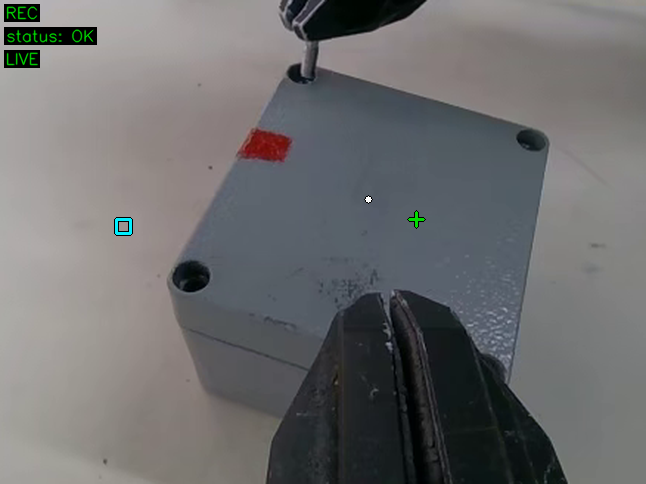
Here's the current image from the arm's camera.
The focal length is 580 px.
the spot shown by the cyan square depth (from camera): 19.0 centimetres
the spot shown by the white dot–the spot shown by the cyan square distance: 9.6 centimetres
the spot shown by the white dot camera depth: 13.0 centimetres
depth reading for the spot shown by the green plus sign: 12.7 centimetres
